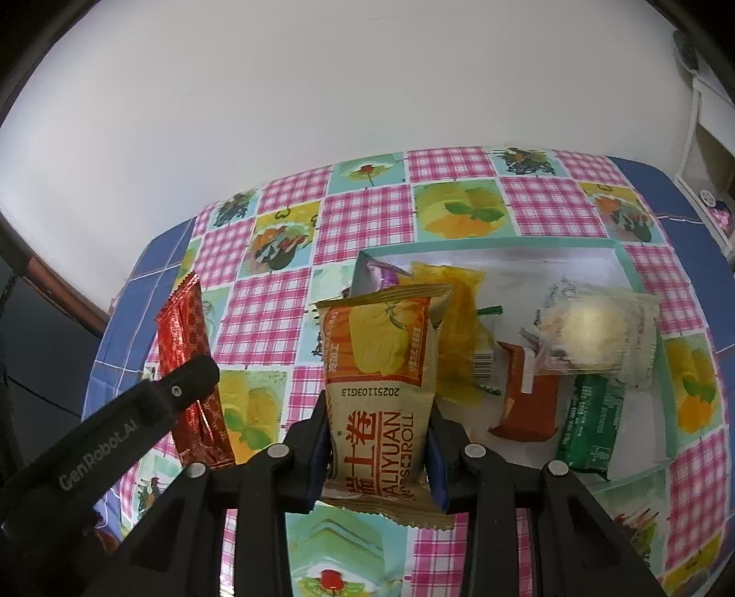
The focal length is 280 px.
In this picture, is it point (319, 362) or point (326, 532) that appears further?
point (319, 362)

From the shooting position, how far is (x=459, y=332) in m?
0.180

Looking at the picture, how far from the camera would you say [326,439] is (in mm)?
94

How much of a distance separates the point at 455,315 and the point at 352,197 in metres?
0.260

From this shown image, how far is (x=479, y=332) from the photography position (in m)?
0.213

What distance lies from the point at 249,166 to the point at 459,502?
1.764 feet

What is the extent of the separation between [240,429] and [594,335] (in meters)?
0.322

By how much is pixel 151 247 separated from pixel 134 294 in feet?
0.523

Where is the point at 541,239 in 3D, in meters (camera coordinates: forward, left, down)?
(0.237, -0.169, -0.085)

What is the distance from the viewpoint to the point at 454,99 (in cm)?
30.2

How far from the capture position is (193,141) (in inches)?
14.10

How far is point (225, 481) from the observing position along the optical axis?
0.066 metres

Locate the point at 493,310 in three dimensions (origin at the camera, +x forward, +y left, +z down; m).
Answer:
(0.226, -0.103, -0.011)

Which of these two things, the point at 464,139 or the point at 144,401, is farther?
the point at 464,139

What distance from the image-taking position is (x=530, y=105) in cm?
28.1

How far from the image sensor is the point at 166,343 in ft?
0.462

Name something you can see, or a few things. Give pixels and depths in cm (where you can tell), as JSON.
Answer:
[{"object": "green packet", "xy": [593, 423], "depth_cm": 14.6}, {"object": "orange packet", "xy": [528, 400], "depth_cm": 17.4}, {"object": "yellow packet", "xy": [455, 331], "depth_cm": 17.8}, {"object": "purple packet", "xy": [384, 276], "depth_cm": 23.3}, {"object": "clear-wrapped cake", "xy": [593, 331]}]

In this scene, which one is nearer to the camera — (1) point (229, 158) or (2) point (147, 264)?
(1) point (229, 158)
